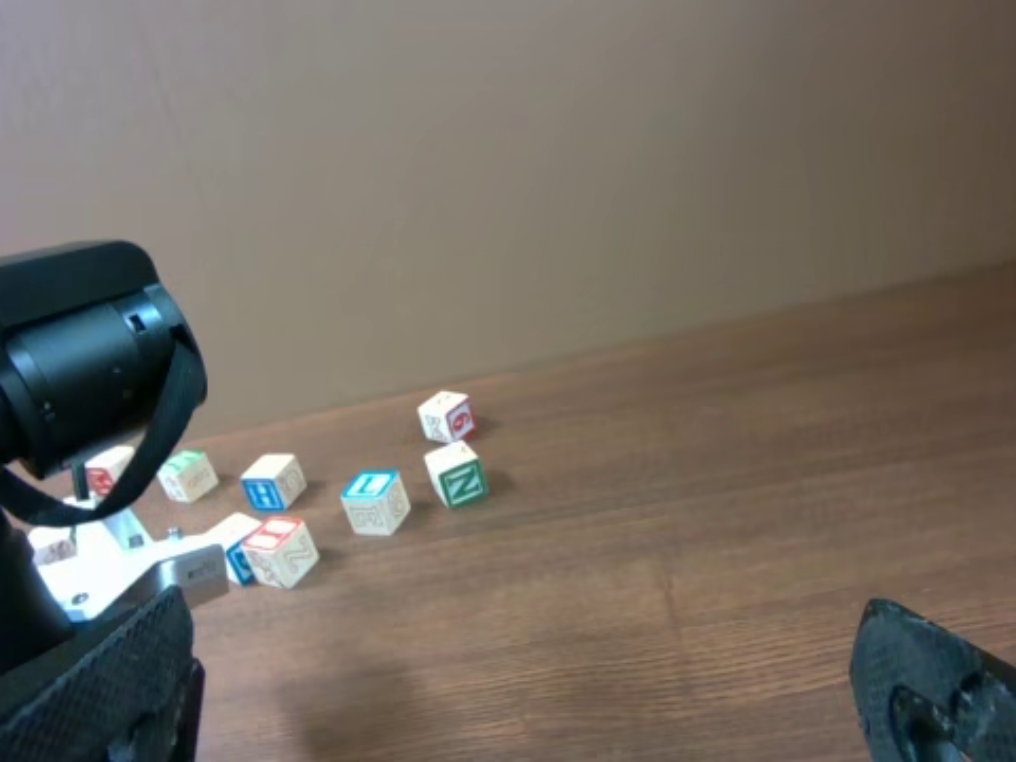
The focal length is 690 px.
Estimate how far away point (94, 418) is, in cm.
21.2
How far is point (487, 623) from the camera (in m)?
0.355
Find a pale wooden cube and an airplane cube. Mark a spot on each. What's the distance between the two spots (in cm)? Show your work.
Pale wooden cube: at (278, 547), depth ≈ 40.9 cm
Airplane cube: at (375, 504), depth ≈ 43.6 cm
Difference in the image plane ≈ 5.6 cm
Depth difference = 43.6 − 40.9 = 2.7 cm
Straight-line distance = √(difference in the image plane² + depth difference²) = √(5.6² + 2.7²) = 6.2 cm
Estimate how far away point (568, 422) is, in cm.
52.7
